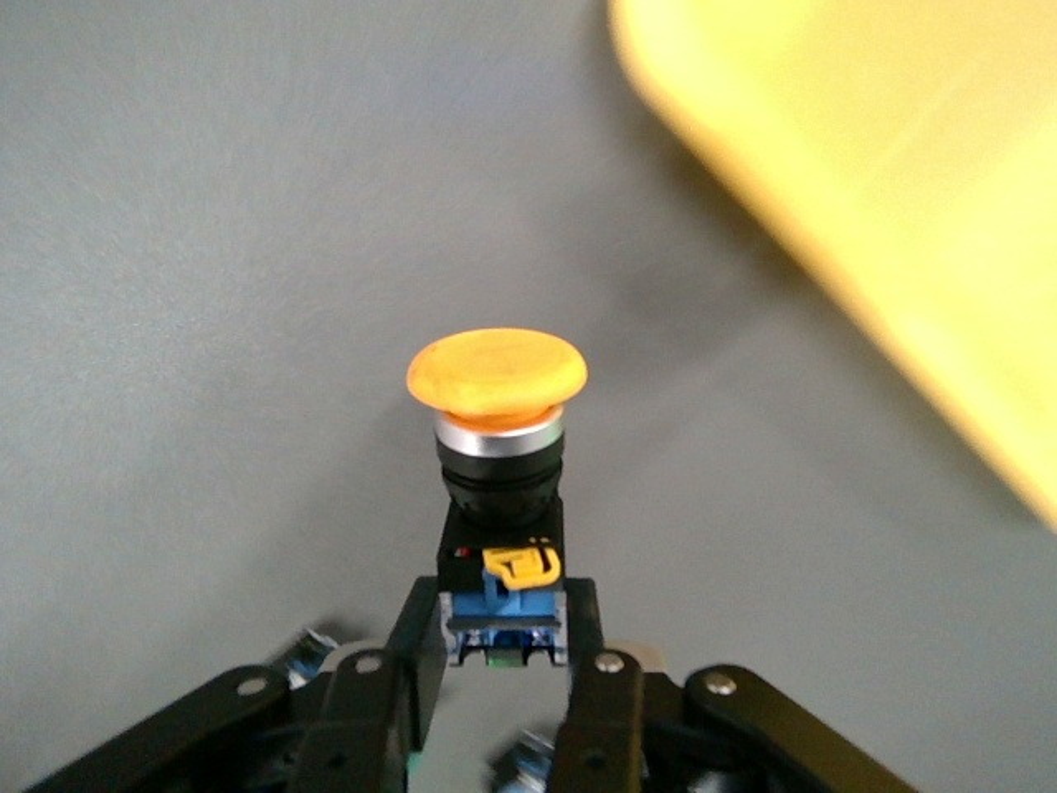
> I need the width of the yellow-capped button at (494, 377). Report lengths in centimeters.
3.8
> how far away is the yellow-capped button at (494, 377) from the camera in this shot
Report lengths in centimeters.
12.8
